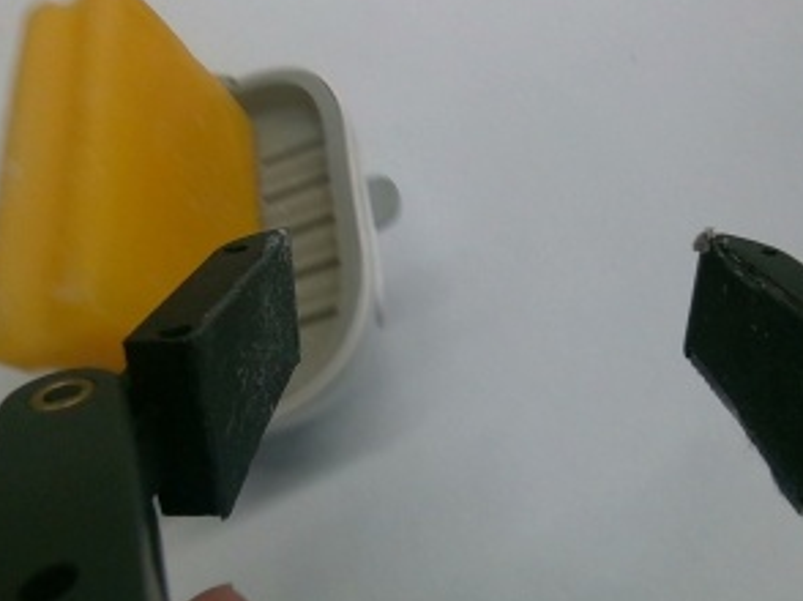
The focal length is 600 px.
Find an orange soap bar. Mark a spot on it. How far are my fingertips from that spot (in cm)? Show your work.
Where the fingertips would meet: at (482, 258), depth ≈ 10.8 cm
Orange soap bar: at (129, 187), depth ≈ 13.8 cm
Ahead = object depth - fingertip depth = 13.8 - 10.8 = 3.0 cm
Right of the fingertips ≈ -8.1 cm
Down from the fingertips ≈ -1.8 cm
Straight-line distance = sqrt(ahead^2 + right^2 + down^2) = sqrt(3.0^2 + (-8.1)^2 + (-1.8)^2) = 8.8 cm
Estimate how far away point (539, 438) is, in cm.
22.0
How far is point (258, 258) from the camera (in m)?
0.09
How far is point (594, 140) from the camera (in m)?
0.30
